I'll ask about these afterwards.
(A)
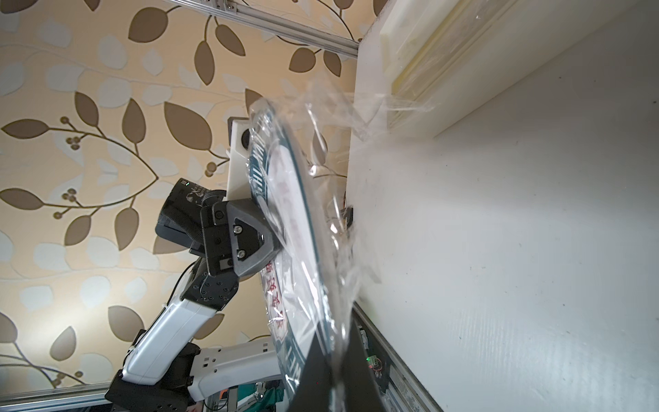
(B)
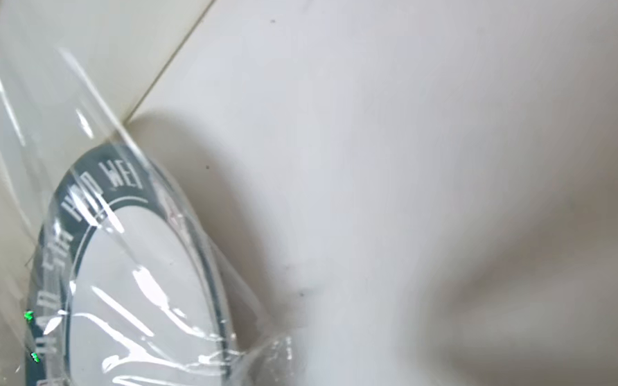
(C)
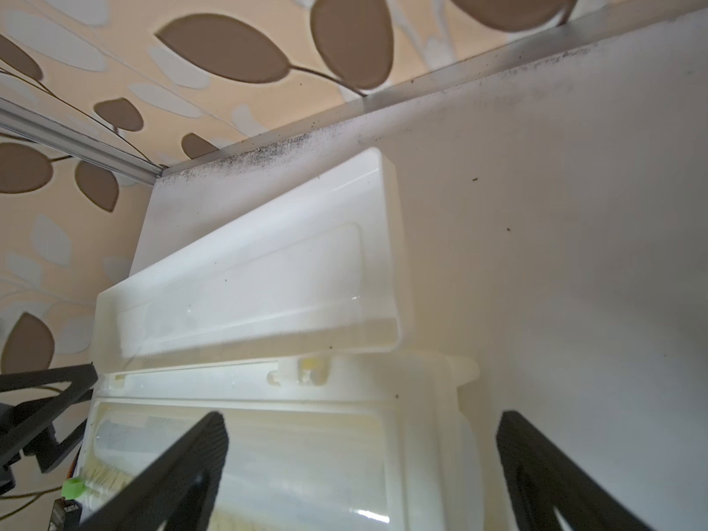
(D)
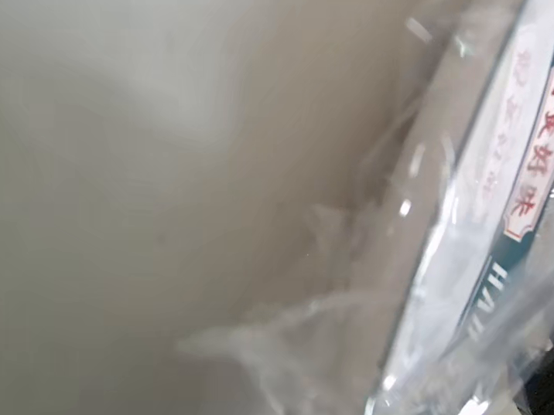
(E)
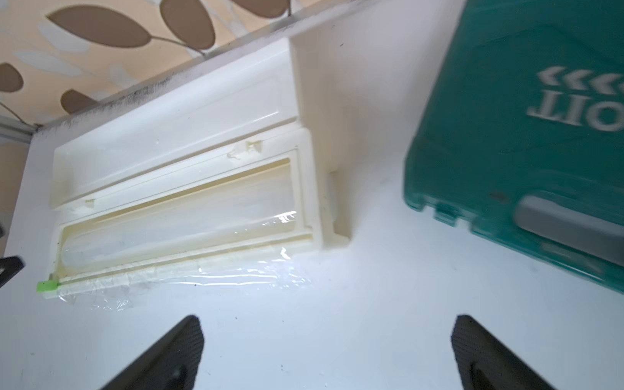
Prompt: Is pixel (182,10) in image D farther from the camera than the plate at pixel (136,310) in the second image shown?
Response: no

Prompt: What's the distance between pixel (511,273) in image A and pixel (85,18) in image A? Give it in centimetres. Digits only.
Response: 102.8

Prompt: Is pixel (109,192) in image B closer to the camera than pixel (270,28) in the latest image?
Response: yes

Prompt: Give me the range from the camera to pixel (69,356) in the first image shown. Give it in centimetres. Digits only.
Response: 63.6

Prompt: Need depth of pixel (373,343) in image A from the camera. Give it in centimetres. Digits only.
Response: 48.8

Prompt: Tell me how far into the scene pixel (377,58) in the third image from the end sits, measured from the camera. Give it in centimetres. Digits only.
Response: 24.0

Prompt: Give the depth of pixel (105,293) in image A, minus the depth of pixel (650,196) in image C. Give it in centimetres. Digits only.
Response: 51.1

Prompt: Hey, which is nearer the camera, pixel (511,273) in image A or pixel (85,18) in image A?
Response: pixel (511,273) in image A

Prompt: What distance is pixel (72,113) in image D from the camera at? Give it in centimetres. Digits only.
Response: 4.7

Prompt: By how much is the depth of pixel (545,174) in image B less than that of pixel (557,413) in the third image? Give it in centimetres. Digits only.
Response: 5.4

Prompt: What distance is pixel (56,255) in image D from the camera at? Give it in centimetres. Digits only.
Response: 5.3

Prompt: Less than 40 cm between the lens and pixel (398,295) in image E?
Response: yes

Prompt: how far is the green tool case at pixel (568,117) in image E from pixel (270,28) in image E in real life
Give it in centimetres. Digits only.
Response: 34.3

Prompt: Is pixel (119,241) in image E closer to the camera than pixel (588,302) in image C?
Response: no

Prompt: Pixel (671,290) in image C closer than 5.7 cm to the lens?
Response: no

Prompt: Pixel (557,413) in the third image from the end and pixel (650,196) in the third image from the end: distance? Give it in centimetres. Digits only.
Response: 10.3

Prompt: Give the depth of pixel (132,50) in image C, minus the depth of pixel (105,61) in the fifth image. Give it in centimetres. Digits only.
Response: -13.2

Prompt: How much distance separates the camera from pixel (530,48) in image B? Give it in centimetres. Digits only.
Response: 8.5

